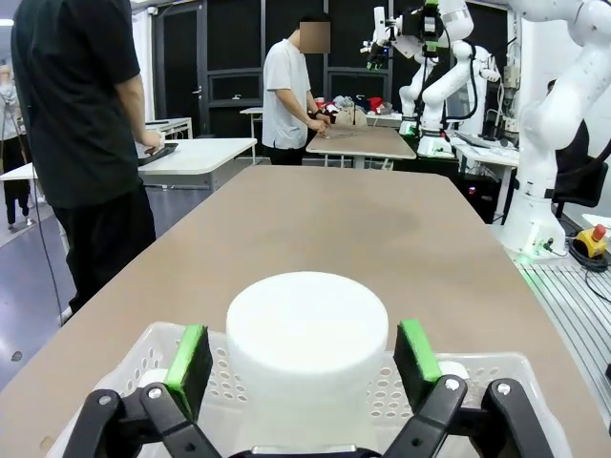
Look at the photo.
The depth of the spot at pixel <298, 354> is 9.2 cm.
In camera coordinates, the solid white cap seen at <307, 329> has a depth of 10.2 cm.
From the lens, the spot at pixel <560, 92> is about 58.0 cm away.
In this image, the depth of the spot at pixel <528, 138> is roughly 70.7 cm.
